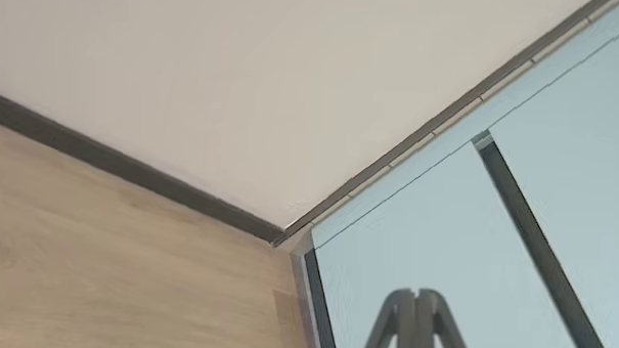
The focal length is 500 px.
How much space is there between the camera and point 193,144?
0.904 meters

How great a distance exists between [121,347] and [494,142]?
24.55 inches

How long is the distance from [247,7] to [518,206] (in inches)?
18.69

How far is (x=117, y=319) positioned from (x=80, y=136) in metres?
0.302

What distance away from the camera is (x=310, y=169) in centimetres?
97.0

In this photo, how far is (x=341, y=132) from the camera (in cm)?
91.0

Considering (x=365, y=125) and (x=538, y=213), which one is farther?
(x=365, y=125)

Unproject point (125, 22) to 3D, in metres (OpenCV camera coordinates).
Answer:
(-0.239, -0.199, 0.748)

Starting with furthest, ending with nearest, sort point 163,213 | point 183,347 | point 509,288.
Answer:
point 163,213, point 183,347, point 509,288

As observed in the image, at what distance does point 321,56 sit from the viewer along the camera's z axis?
800mm

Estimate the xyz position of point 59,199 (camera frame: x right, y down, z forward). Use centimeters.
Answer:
(-35.8, 4.1, 81.4)

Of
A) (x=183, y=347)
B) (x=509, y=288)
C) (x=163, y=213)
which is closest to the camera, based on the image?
(x=509, y=288)

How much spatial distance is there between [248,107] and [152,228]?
261 millimetres

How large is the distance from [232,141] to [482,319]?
1.675ft

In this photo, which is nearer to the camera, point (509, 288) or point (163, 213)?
point (509, 288)

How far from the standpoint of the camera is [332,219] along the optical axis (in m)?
1.020

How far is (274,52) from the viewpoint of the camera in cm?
79.2

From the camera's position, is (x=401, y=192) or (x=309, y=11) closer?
(x=309, y=11)

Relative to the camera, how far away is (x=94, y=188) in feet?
2.860

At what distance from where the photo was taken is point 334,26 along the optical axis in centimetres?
76.4

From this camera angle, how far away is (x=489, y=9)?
74.5 centimetres

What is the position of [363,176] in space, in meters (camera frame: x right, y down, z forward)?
(0.105, 0.006, 0.976)

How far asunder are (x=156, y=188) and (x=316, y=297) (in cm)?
36.9
